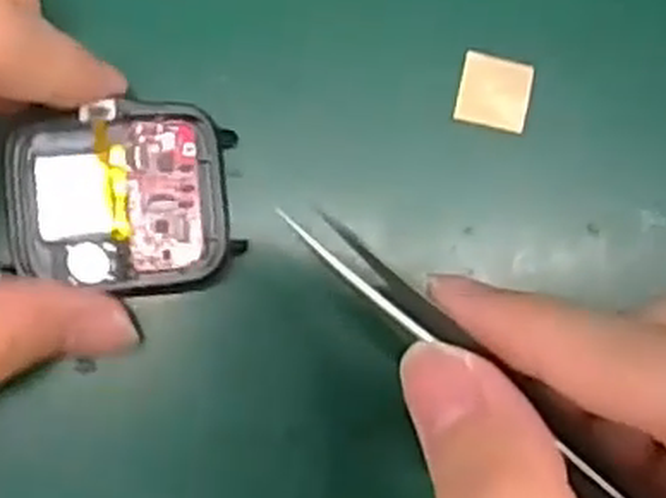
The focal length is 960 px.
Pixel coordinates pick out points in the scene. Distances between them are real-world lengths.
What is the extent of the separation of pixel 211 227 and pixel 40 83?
4.7cm

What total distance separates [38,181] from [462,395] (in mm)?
94

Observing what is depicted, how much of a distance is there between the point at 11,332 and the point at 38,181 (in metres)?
0.033

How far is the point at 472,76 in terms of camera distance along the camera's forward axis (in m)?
0.211

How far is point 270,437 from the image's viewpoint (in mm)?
214

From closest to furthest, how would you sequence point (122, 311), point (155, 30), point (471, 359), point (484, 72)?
point (471, 359) → point (122, 311) → point (484, 72) → point (155, 30)

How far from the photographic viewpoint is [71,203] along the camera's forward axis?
7.54 inches

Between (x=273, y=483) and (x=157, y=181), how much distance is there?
0.072 metres

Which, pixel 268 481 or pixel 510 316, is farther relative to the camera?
pixel 268 481

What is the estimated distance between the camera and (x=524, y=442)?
0.505ft

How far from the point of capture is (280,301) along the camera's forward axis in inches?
8.46

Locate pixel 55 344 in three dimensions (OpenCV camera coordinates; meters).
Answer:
(-0.053, 0.018, 0.181)

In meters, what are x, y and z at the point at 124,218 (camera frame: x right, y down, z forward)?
(-0.043, -0.006, 0.195)

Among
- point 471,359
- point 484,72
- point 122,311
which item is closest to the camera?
point 471,359

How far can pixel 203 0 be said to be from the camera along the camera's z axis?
0.788 ft

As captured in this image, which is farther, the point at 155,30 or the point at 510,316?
the point at 155,30

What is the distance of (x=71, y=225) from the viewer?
19.1 cm

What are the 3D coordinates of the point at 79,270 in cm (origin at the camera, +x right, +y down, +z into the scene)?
(-5.0, 0.4, 18.9)

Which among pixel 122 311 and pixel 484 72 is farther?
pixel 484 72

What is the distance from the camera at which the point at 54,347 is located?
0.181 m

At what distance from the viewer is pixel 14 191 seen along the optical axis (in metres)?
0.191
